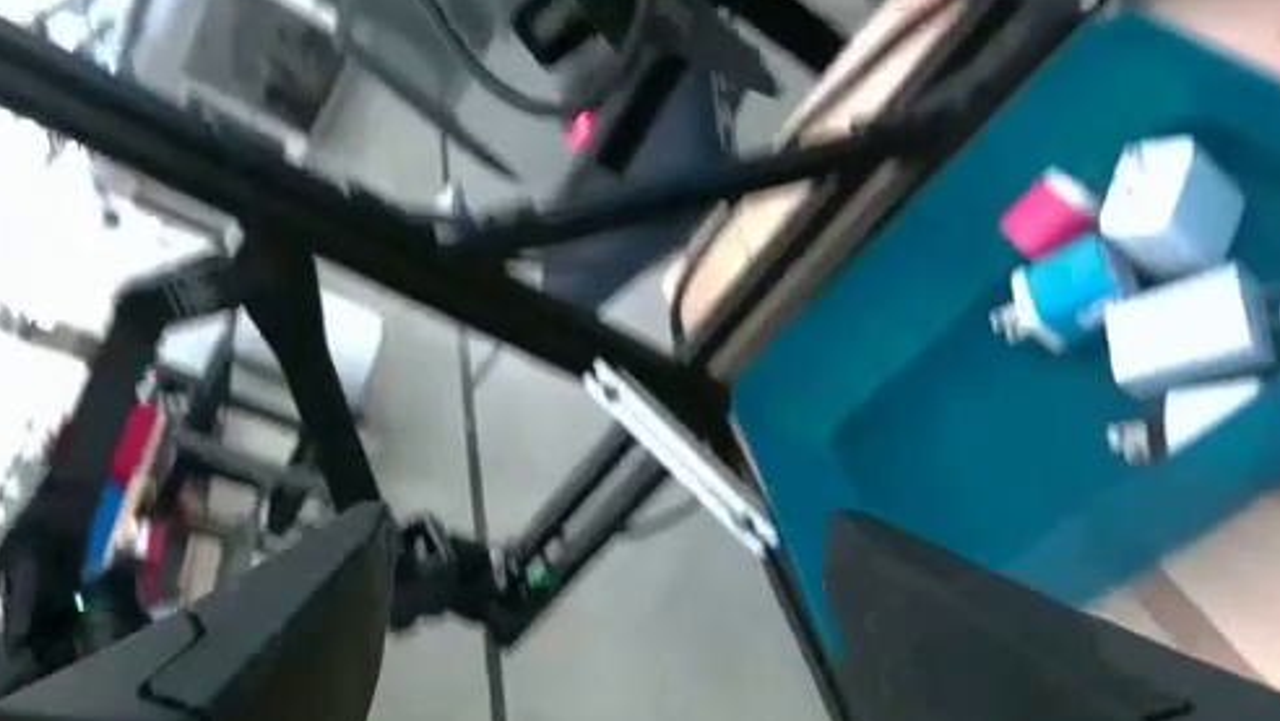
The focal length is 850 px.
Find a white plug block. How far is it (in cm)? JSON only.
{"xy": [1187, 331], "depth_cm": 32.2}
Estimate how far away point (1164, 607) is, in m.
0.318
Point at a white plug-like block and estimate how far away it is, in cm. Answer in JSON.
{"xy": [1169, 219], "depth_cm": 32.5}
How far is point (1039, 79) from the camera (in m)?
0.372
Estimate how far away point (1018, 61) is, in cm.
45.7
